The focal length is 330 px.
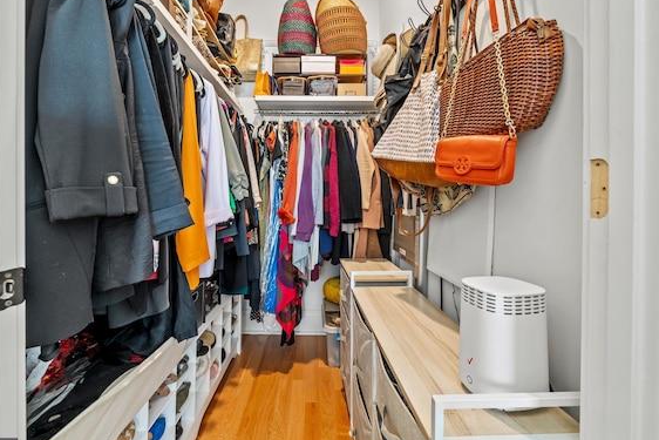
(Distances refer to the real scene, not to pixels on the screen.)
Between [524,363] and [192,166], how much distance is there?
0.95m

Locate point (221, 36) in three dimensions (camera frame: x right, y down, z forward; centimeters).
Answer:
(-71, -120, 210)

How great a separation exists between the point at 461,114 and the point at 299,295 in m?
1.85

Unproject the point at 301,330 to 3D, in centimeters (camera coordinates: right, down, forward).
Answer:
(-23, 91, 273)

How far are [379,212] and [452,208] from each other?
982 mm

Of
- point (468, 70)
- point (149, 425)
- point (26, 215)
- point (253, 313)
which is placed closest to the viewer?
point (26, 215)

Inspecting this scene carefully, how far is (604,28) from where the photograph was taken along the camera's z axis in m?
0.43

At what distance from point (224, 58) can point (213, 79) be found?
369 millimetres

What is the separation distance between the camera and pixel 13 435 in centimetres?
47

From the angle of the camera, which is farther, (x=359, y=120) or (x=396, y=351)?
(x=359, y=120)

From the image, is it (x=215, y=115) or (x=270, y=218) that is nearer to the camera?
(x=215, y=115)

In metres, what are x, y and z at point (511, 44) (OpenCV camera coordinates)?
(0.39, -0.38, 0.72)

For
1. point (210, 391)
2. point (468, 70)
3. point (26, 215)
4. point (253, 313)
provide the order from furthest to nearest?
point (253, 313), point (210, 391), point (468, 70), point (26, 215)

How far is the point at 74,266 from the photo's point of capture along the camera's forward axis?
555 mm

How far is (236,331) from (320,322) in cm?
72

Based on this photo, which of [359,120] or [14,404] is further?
[359,120]

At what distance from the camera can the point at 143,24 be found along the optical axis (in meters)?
0.83

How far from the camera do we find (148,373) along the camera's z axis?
38.1 inches

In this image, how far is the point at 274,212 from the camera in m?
2.27

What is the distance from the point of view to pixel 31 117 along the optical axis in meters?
0.54

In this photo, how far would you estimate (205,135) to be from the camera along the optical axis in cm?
120

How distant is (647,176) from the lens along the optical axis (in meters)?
0.38

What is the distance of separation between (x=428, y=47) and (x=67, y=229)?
1.19 m
